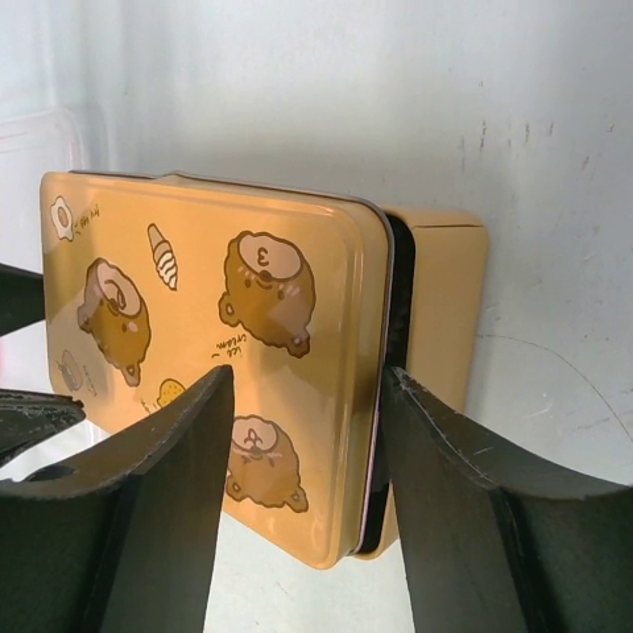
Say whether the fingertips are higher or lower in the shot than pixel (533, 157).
lower
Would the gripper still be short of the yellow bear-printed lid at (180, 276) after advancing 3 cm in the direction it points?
yes
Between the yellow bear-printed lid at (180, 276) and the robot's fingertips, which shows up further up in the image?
the yellow bear-printed lid at (180, 276)
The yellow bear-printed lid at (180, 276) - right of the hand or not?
no
